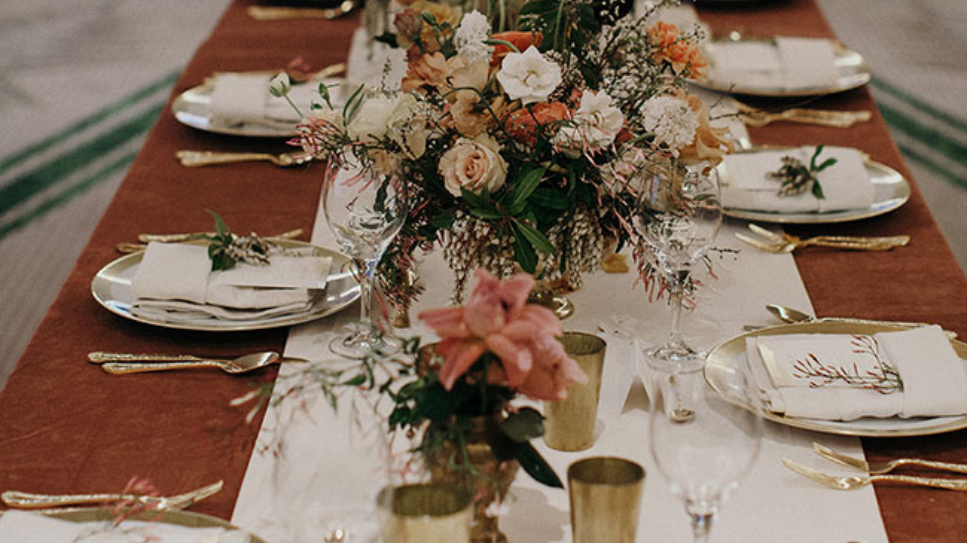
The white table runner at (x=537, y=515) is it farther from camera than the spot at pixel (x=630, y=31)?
no
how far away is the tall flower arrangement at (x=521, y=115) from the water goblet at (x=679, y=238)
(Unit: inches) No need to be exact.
7 inches
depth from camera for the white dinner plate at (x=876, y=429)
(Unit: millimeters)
1739 millimeters
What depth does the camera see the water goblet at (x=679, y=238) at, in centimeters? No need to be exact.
185 centimeters
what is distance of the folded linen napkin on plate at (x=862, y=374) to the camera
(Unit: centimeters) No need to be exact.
179 centimeters
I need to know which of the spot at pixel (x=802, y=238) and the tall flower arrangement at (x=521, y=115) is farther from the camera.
the spot at pixel (x=802, y=238)
